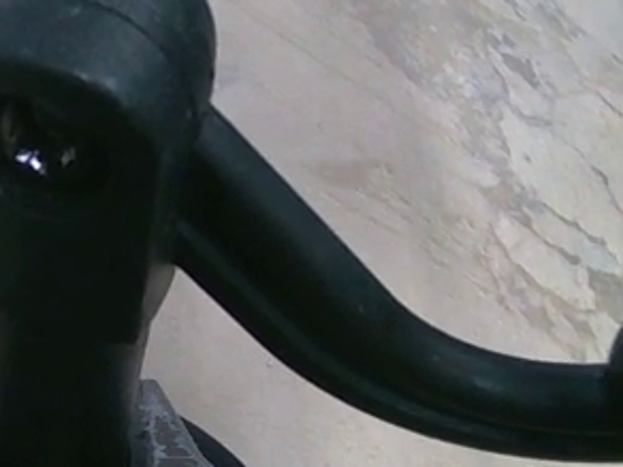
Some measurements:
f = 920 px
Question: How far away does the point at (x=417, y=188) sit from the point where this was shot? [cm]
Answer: 34.4 centimetres

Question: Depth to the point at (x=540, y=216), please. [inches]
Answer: 14.5 inches

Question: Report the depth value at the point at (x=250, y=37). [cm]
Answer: 35.8 centimetres

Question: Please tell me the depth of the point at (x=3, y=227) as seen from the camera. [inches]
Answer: 2.8 inches

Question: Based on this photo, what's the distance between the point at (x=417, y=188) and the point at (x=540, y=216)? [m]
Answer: 0.054 metres

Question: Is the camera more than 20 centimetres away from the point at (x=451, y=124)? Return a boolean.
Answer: true

